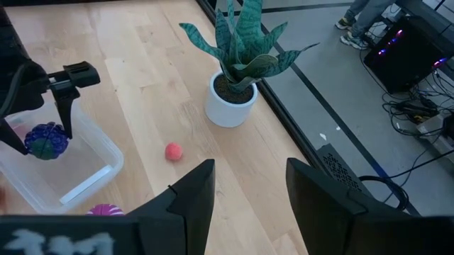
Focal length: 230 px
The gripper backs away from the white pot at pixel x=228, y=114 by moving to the right.
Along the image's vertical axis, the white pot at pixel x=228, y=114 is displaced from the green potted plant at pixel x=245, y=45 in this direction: down.
